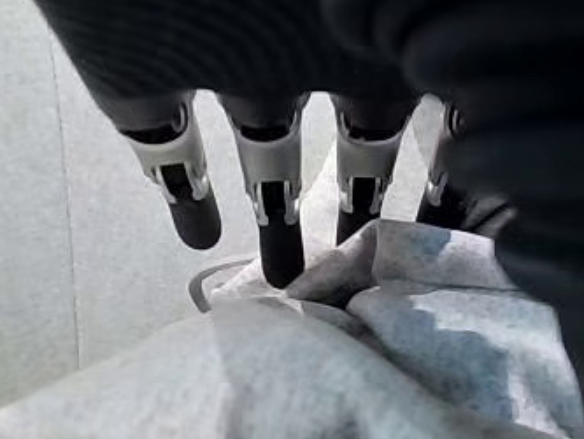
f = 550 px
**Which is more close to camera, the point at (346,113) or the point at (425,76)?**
the point at (425,76)

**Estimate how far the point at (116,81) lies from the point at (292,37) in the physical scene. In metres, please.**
0.030 metres

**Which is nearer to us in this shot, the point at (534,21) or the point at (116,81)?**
the point at (534,21)

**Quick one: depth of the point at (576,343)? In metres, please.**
0.062 metres

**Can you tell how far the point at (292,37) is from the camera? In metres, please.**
0.078 metres

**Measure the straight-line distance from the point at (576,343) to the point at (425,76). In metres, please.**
0.035 metres

